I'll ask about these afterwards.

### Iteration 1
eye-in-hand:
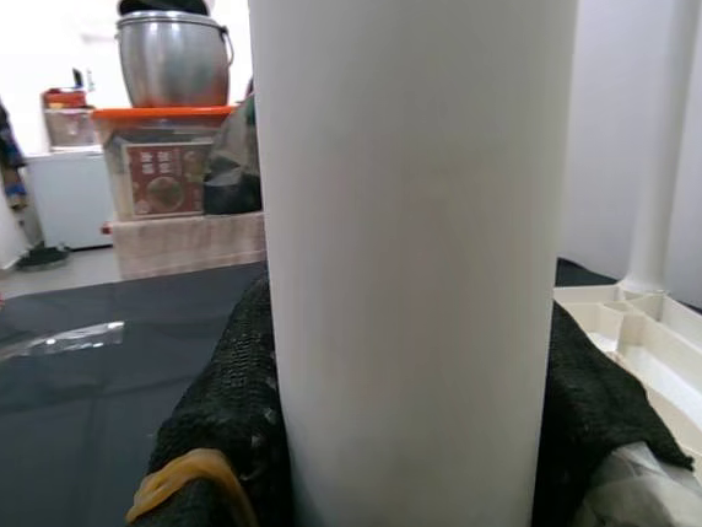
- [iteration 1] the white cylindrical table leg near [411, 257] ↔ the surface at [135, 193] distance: 1.232 metres
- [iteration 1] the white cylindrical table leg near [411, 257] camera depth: 0.056 metres

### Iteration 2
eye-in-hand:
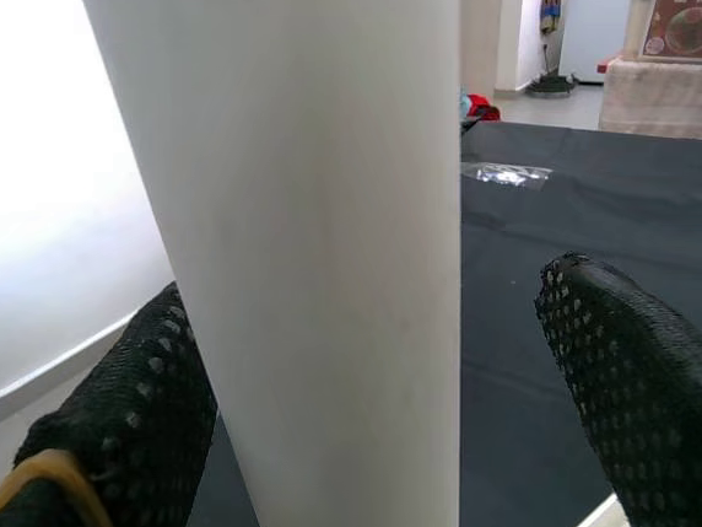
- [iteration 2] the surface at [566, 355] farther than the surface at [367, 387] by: 0.023 metres
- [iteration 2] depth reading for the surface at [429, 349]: 0.062 metres

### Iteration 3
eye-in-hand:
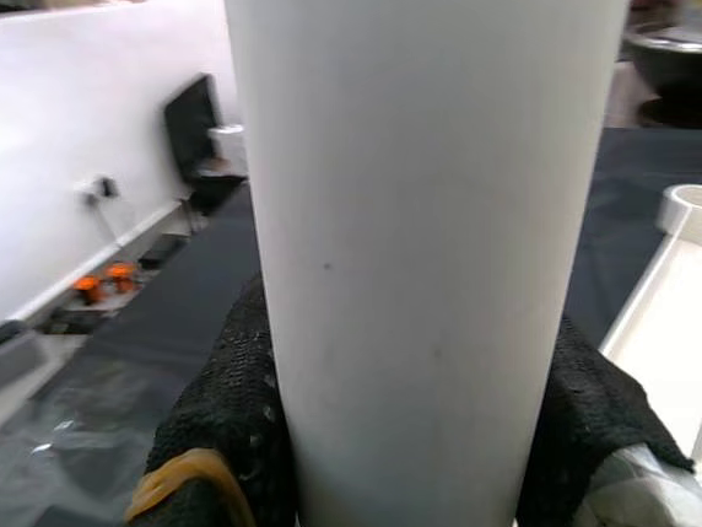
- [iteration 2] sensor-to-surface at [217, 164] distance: 0.052 metres
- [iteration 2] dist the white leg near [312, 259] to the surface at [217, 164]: 0.014 metres
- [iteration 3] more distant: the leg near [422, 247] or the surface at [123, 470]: The surface at [123, 470]
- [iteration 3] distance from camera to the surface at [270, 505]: 0.059 metres
